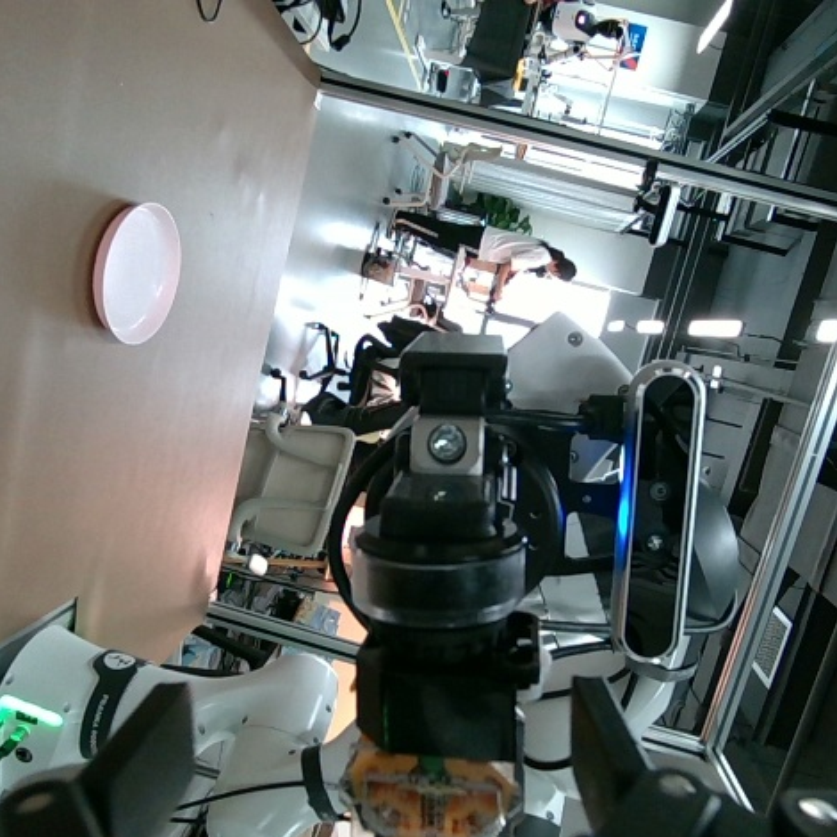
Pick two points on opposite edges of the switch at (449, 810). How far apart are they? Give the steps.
Real size: about 5.9 cm
Opposite edges: (348, 790), (509, 822)
Size in the image = sqrt((509 - 348)^2 + (822 - 790)^2) = 164 px
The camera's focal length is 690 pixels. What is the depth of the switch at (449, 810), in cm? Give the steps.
Distance from the camera = focal length * real size / size in the image = 690 * 5.9 / 164 = 24.8 cm
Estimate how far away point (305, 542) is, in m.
2.147
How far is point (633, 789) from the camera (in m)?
0.108
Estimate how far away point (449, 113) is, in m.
1.337
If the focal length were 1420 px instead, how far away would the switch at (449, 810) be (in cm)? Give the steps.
Distance from the camera = focal length * real size / size in the image = 1420 * 5.9 / 164 = 51.1 cm
